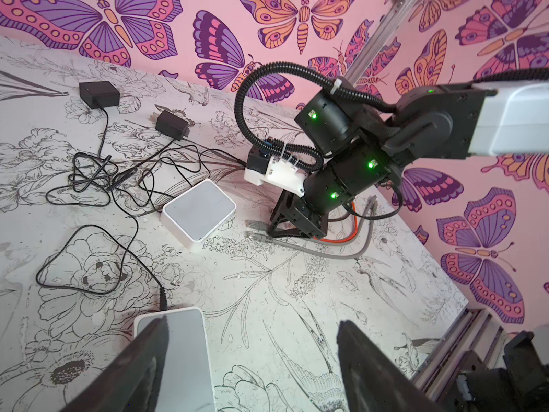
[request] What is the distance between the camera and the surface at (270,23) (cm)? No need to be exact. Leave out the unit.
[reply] 58
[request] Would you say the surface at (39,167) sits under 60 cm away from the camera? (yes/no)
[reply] yes
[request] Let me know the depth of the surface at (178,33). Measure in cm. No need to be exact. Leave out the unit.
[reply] 49
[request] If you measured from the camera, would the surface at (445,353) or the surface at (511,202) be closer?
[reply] surface at (445,353)
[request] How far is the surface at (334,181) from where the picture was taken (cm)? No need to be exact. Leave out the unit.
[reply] 31
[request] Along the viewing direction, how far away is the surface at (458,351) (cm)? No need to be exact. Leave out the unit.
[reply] 49
